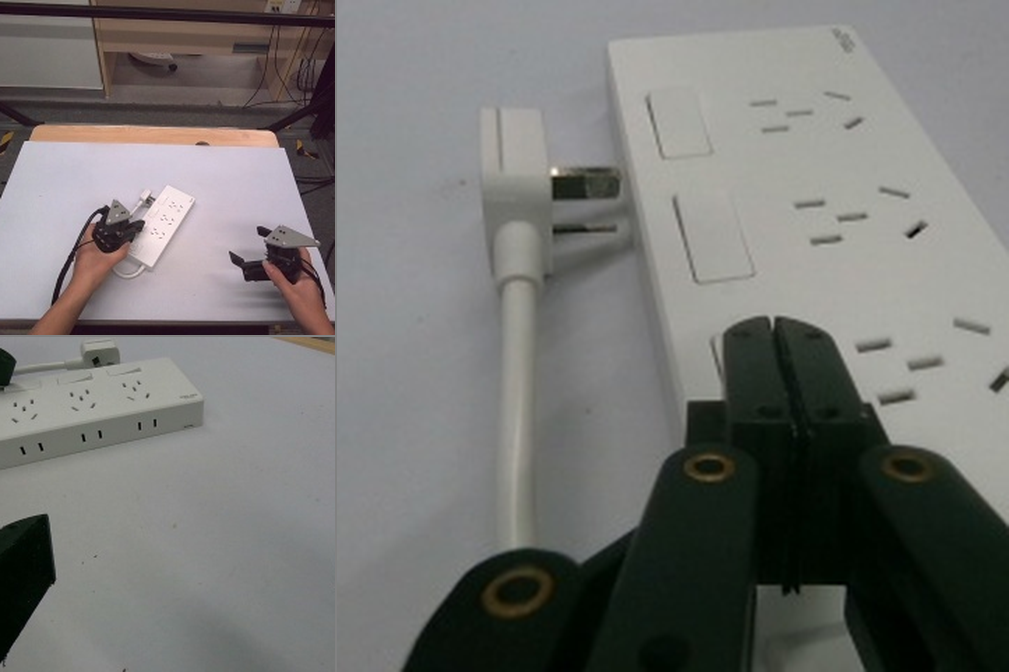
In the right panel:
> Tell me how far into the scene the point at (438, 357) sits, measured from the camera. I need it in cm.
15.4 centimeters
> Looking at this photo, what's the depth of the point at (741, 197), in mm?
151 millimeters
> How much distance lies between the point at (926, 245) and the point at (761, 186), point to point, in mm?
43 millimeters
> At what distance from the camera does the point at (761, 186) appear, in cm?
15.4 centimeters
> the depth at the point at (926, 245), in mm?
142 millimeters
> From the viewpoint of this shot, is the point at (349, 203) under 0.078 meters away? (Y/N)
N
